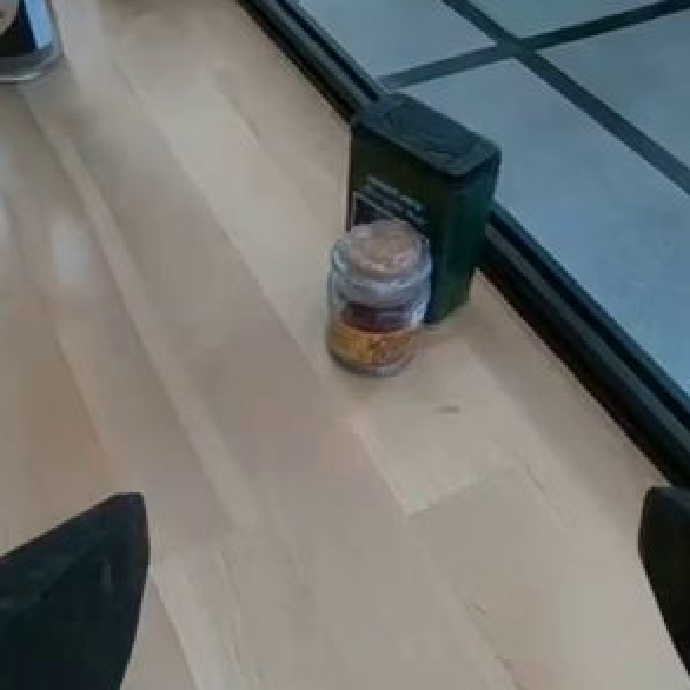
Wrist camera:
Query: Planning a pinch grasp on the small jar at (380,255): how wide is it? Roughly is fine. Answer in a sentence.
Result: Width-wise, the small jar at (380,255) comes in at 4 cm.
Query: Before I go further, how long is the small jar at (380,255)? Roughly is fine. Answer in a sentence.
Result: The real-world length of the small jar at (380,255) comes to approximately 6 cm.
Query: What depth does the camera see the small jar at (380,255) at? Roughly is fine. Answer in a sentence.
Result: The range from the camera to the small jar at (380,255) is 29 cm.
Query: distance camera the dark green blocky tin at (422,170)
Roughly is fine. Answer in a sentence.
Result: The z-distance from the camera to the dark green blocky tin at (422,170) is 29 cm.
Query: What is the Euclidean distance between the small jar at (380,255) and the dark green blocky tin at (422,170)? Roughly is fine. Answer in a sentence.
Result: The distance separating the small jar at (380,255) and the dark green blocky tin at (422,170) is roughly 4 cm.
